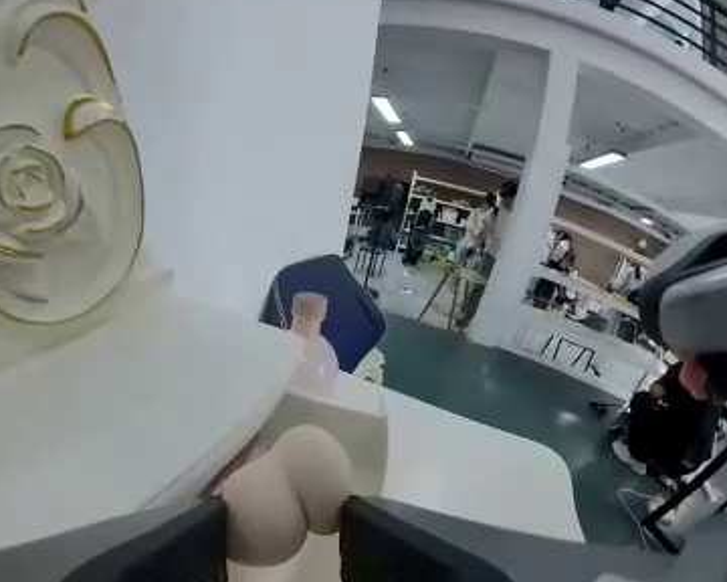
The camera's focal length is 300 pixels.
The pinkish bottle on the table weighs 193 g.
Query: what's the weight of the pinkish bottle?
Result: 193 g
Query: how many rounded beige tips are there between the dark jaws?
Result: two
Query: Work out how much farther point (130, 358) lies from the camera than the point at (279, 483) does. A rough figure will do. Tell me briefly.
Result: Point (130, 358) is 6 centimetres farther back.
Query: Measure how far point (269, 548) and point (332, 87) are from each other. A rough figure will do. Tell me briefly.
Result: Approximately 64 centimetres.
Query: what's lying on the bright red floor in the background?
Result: The floor isn't red, it's dark green.
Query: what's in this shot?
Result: A gripper with beige rounded tips over a white table with a small pinkish bottle, and a large workshop space with people and shelving in the background.
Query: I'd like to know the distance between point (198, 98) and the point at (279, 483). A rough figure will do. Tell me briefly.
Result: That's roughly 32 centimetres.
